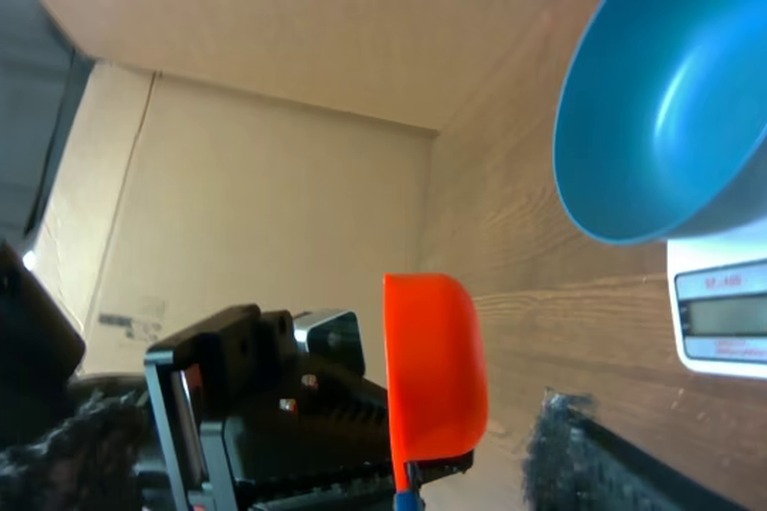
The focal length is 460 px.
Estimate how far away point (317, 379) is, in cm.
18.6
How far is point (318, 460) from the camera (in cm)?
15.1
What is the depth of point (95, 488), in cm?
7.9
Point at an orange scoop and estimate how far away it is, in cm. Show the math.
Pixel: (433, 338)
Endpoints: (431, 273), (440, 458)
Apparent size = √((440 - 431)² + (458 - 273)²) = 185 px
Physical size ≈ 5.7 cm
Depth = focal length · physical size / apparent size = 460 · 5.7 / 185 = 14.2 cm
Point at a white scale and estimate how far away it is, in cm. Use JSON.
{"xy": [733, 267], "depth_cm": 26.5}
